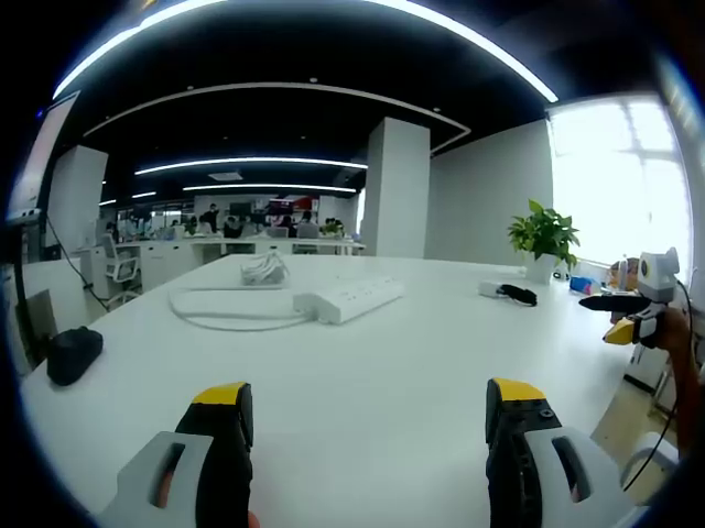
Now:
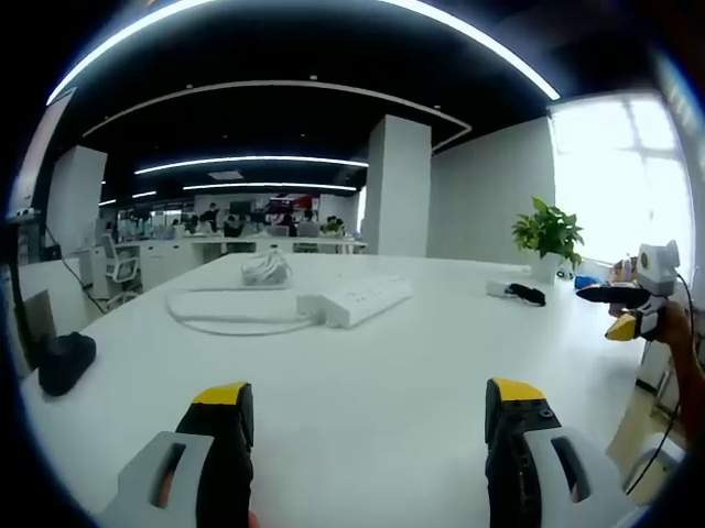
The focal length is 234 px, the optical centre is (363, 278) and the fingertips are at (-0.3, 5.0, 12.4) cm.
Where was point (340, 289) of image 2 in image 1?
[335, 289]
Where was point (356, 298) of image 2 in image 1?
[348, 297]
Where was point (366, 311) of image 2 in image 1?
[356, 309]
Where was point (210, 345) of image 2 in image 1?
[211, 341]
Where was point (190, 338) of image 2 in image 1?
[192, 333]
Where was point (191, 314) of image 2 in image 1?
[192, 310]
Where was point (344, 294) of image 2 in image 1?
[338, 293]
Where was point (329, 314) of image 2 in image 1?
[322, 311]
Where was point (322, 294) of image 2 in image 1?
[317, 293]
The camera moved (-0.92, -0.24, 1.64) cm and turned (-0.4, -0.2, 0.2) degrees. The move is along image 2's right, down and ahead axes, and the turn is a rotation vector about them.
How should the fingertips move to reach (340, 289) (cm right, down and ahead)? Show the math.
Match in image 1: (335, 289)
Lens distortion: small
Without the rotation = (335, 289) rotated by (0.4, 0.2, -0.2) degrees = (336, 287)
Disparity in x = 336 - 340 = -4 px, too small to triangulate
Estimated depth ≈ 32.4 cm
Right of the camera = (x - centre x) × depth / focal length = (340 - 363) × 32.4 / 234 = -3.2 cm
Down from the camera = (y - centre y) × depth / focal length = (289 - 278) × 32.4 / 234 = 1.5 cm
Offset = (right, down, depth) - fingertips = (-3.2, 1.5, 32.4) - (-0.3, 5.0, 12.4) = (-2.9, -3.5, 20.0) cm
Is that point where the fingertips would close? no
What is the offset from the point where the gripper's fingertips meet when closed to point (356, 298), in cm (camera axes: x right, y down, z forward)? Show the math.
Match in image 1: (348, 297)
Lens distortion: small
Without the rotation = (348, 297) rotated by (0.4, 0.2, -0.2) degrees = (349, 295)
Disparity in x = 349 - 356 = -7 px, too small to triangulate
Estimated depth ≈ 30.6 cm
Right of the camera = (x - centre x) × depth / focal length = (356 - 363) × 30.6 / 234 = -0.9 cm
Down from the camera = (y - centre y) × depth / focal length = (298 - 278) × 30.6 / 234 = 2.6 cm
Offset = (right, down, depth) - fingertips = (-0.9, 2.6, 30.6) - (-0.3, 5.0, 12.4) = (-0.6, -2.4, 18.2) cm
Is that point where the fingertips would close? no
